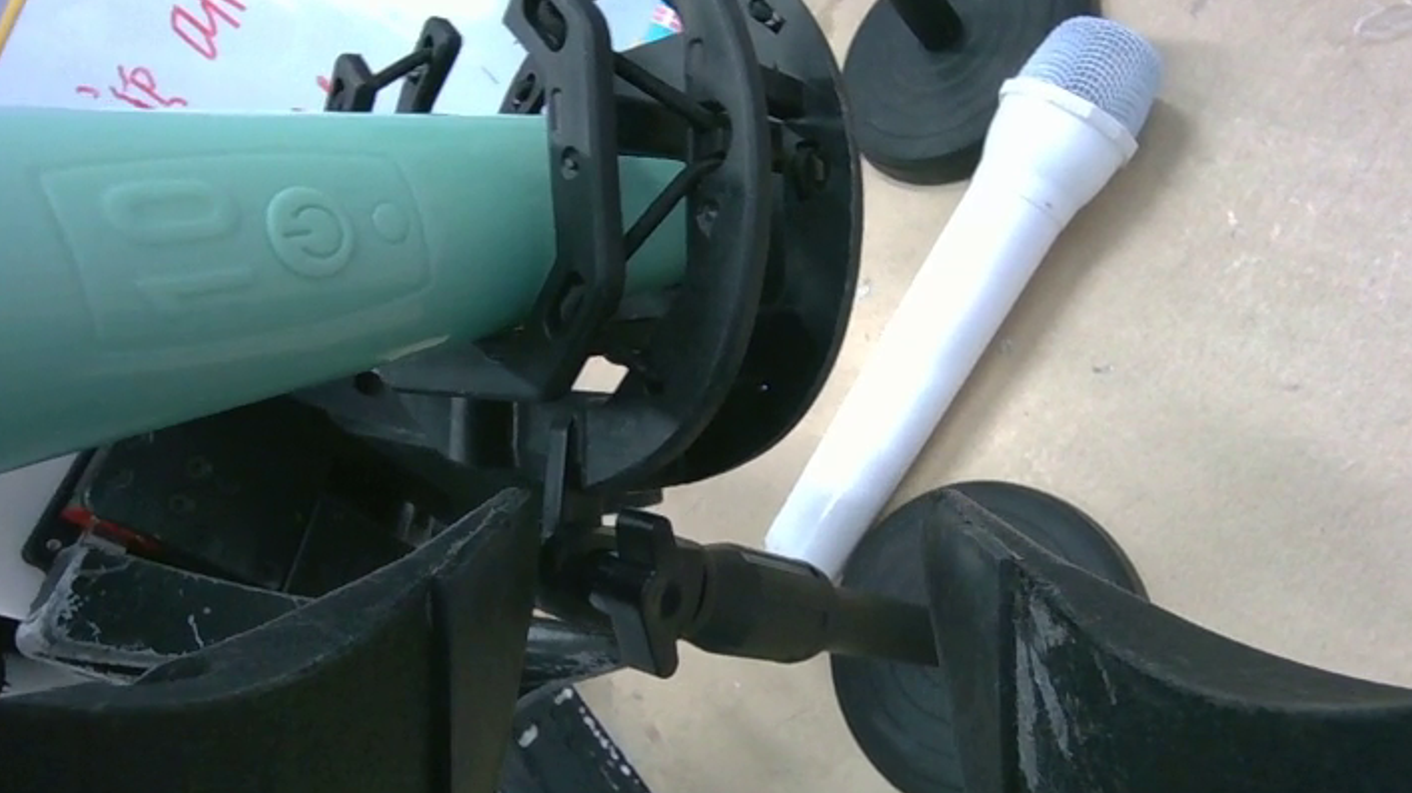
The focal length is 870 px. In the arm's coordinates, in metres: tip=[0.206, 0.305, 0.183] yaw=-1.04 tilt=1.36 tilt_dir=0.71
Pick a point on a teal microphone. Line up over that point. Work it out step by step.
Teal microphone: pixel (150, 268)
Spot straight below the gripper: (1084, 631)
Gap right in the picture ≈ -0.008 m
Gap up in the picture ≈ 0.007 m
Picture right, in the arm's axes = (cos(yaw), sin(yaw)) = (cos(-1.04), sin(-1.04)) = (0.506, -0.862)
Picture up, in the arm's axes = (-sin(yaw), cos(yaw)) = (0.862, 0.506)
Move = gap right × picture right + gap up × picture up = -0.008 × (0.506, -0.862) + 0.007 × (0.862, 0.506) = (0.002, 0.010) m
Goal = tip + move = (0.206, 0.305) + (0.002, 0.010) = (0.208, 0.315) m
Distance to move = √(0.002² + 0.010²) = 0.010 m
Already lined up (within 0.02 m)? 0.010 < 0.02, so yes
